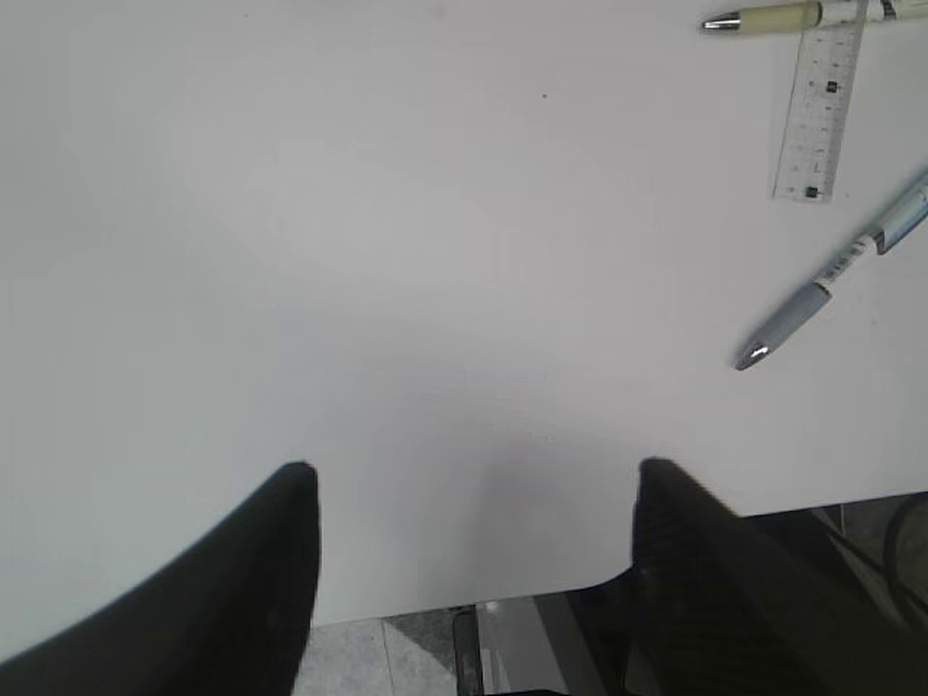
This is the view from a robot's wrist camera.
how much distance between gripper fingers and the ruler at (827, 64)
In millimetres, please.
~330 millimetres
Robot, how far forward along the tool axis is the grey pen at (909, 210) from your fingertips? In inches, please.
~9.8 inches
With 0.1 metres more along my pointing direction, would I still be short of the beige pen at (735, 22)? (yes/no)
Yes
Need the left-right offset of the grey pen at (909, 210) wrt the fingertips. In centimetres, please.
21.3 centimetres right
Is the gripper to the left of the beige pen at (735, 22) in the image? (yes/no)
Yes
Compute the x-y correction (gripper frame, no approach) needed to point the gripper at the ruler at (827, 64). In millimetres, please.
173 millimetres right, 65 millimetres up
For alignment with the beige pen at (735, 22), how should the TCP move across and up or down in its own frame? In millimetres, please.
125 millimetres right, 84 millimetres up
